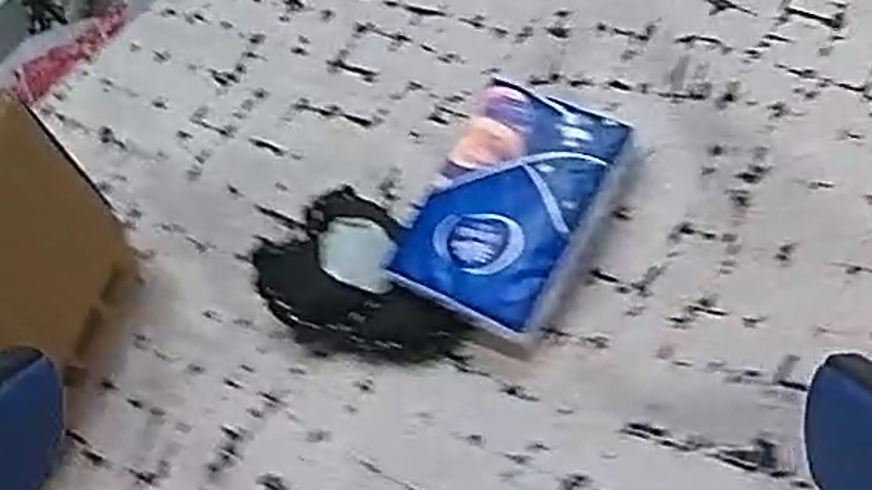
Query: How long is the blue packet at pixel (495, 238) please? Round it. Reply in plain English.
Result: The true length of the blue packet at pixel (495, 238), not its pixel size, is 0.07 m.
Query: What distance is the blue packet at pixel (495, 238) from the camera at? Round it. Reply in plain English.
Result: From the lens, the blue packet at pixel (495, 238) is about 0.34 m away.
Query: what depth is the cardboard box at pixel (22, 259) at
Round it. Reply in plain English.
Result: The z-distance from the camera to the cardboard box at pixel (22, 259) is 0.34 m.
